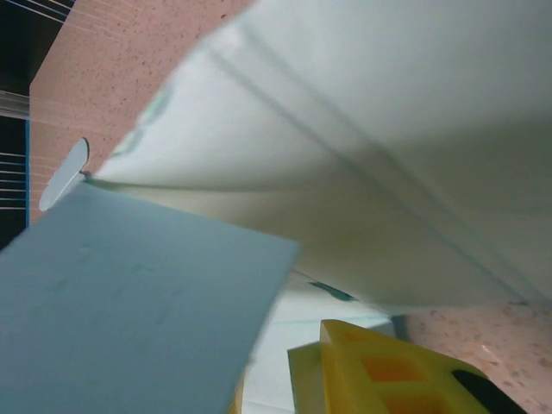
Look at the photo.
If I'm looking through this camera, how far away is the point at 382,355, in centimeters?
7.1 cm.
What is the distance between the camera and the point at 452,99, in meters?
0.099 m.
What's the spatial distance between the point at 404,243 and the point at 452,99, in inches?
1.9 in.
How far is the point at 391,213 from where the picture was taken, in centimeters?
11.6 cm.
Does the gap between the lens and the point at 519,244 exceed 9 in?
No.
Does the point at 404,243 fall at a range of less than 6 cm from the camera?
No.
